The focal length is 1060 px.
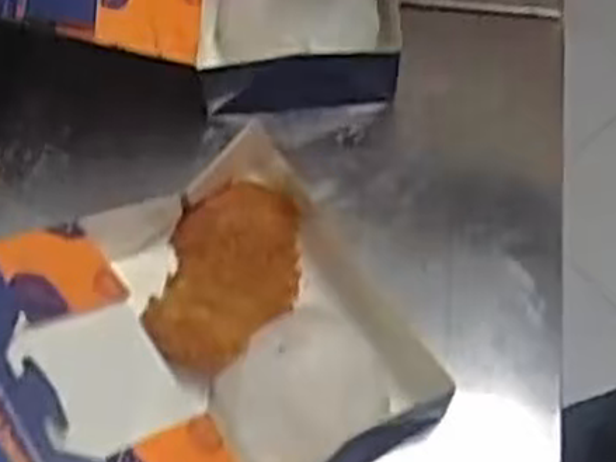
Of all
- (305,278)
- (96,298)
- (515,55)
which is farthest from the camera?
(515,55)

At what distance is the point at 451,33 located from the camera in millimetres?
665

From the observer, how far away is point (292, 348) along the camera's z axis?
50.8 centimetres

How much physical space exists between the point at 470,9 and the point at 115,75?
0.22m

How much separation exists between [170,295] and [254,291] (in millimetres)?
44

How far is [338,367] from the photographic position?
50.7 cm

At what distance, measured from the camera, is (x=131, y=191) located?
2.041 feet

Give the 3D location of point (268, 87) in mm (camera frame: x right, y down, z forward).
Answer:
(-22, -80, 597)

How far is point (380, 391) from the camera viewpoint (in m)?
0.50

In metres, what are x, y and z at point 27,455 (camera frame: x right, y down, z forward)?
(-0.115, 0.092, 0.431)

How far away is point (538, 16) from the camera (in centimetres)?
66.3

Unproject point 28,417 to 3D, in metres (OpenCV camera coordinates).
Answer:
(-0.117, 0.078, 0.441)

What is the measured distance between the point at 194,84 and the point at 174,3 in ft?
0.15

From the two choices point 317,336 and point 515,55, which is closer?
point 317,336

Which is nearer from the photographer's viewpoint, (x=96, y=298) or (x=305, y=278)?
(x=96, y=298)

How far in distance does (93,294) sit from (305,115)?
0.18m

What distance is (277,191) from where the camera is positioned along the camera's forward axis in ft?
1.92

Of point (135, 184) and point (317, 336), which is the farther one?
point (135, 184)

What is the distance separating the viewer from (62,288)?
49.7 cm

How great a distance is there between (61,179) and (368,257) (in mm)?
182

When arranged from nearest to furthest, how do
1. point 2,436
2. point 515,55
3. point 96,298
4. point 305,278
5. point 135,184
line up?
point 2,436 < point 96,298 < point 305,278 < point 135,184 < point 515,55

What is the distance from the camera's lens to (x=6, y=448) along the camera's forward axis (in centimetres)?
43.0

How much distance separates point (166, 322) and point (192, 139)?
0.13 meters
